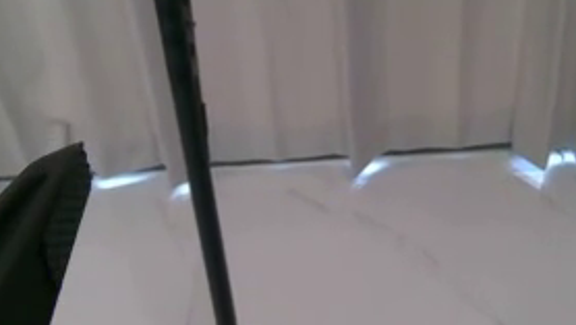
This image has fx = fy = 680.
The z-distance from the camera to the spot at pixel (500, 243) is 128 centimeters.
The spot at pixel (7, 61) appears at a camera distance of 151 centimeters.
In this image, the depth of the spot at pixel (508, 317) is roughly 110 centimeters.
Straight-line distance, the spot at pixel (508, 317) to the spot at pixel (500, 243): 21 centimeters.
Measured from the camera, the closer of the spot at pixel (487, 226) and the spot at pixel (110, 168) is the spot at pixel (487, 226).
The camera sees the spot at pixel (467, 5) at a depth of 143 centimeters.
